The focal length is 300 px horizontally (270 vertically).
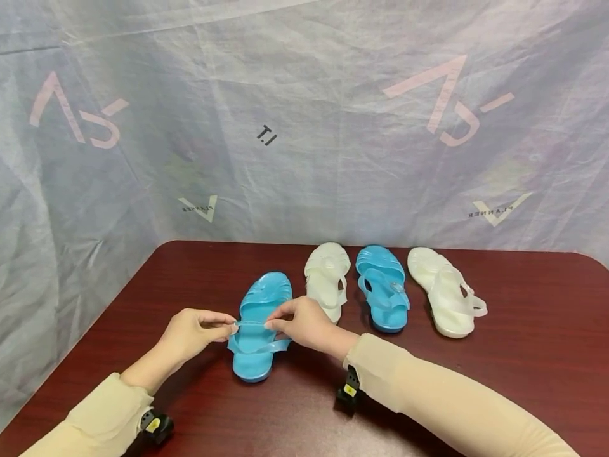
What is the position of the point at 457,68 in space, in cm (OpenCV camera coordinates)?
(21.5, -24.9, 42.3)

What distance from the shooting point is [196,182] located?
24.60 inches

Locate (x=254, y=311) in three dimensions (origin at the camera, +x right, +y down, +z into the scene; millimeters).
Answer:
(-91, 167, 546)

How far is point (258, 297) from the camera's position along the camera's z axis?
55.8cm

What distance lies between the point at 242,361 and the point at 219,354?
5.6 centimetres

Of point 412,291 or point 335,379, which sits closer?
point 335,379

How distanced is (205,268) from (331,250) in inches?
11.57

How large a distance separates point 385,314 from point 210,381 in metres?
0.302

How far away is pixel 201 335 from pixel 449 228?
0.547 m

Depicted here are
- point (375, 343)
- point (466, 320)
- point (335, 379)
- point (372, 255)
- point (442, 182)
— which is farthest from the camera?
point (372, 255)

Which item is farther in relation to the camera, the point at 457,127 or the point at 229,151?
the point at 229,151

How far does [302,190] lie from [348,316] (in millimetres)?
276

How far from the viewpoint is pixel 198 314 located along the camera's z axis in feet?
1.457

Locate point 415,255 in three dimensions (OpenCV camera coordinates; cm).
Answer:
(23.7, 6.4, 64.5)

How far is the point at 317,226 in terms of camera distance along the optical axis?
0.664 metres

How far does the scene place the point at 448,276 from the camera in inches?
21.11

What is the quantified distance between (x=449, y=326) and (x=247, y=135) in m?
0.492

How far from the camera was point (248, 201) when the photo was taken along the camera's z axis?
632 mm

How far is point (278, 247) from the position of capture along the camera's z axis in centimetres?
75.8

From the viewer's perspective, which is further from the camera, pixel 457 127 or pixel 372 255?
pixel 372 255

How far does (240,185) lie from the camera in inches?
23.60

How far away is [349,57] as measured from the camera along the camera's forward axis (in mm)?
413

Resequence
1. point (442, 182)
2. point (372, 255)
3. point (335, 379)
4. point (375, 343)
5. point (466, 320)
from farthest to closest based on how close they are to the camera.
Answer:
1. point (372, 255)
2. point (442, 182)
3. point (466, 320)
4. point (335, 379)
5. point (375, 343)
